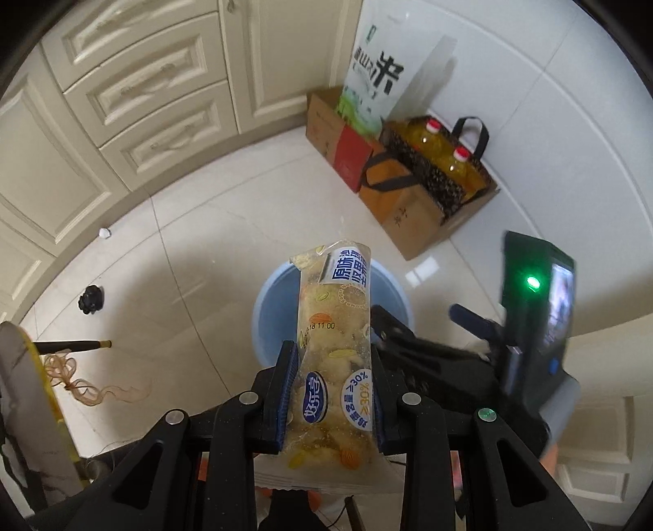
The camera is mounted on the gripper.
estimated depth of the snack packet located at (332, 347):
11.1 cm.
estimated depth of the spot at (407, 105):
48.2 cm.
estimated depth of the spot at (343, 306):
12.4 cm.
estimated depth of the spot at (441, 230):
58.1 cm.
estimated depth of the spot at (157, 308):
59.4 cm.
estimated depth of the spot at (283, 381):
9.1 cm.
